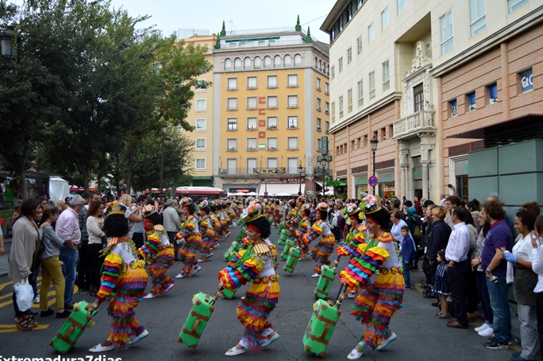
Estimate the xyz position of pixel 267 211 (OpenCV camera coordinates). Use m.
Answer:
(-0.20, 1.71, 25.24)

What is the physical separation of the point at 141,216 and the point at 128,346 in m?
4.75

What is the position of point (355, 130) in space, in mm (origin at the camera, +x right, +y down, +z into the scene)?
(6495, -3853, 36027)

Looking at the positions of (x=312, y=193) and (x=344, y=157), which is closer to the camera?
(x=344, y=157)

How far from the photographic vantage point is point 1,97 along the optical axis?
14.9 meters

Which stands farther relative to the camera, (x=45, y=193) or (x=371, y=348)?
(x=45, y=193)

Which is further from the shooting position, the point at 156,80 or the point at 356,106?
the point at 356,106

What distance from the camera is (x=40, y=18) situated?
661 inches

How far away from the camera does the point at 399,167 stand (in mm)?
27402

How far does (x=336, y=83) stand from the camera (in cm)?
4011

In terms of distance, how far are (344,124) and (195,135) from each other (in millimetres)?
29085

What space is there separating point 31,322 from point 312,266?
8.29 m

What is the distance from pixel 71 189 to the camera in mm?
40266

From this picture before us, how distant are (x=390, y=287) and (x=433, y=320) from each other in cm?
241

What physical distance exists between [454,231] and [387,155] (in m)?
23.2

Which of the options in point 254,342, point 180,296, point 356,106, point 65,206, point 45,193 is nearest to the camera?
point 254,342

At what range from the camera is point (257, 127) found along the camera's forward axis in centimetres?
6054

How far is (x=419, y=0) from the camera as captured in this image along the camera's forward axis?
24.6 metres

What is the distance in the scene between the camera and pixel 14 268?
6.50 metres

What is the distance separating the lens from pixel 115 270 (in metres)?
5.66

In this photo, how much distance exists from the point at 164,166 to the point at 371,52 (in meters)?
20.1

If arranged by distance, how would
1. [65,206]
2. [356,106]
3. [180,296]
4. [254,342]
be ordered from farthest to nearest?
[356,106] → [65,206] → [180,296] → [254,342]

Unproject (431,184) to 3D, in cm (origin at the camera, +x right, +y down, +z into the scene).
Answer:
(818, 18, 2381)
